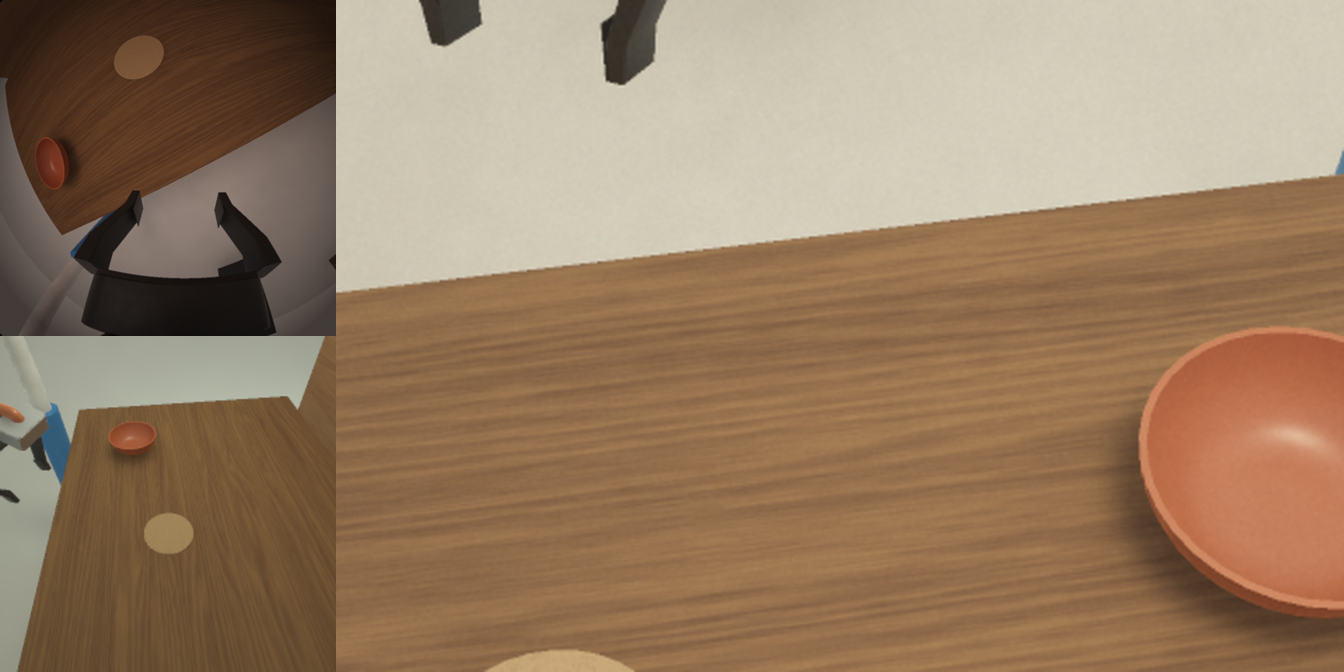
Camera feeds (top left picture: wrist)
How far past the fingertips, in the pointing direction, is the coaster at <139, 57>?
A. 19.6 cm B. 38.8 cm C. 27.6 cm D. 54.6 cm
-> A
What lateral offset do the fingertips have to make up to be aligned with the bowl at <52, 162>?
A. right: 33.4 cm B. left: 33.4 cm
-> B
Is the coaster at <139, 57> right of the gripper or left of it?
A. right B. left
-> B
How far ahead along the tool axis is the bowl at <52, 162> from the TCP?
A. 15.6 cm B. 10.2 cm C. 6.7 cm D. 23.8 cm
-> A
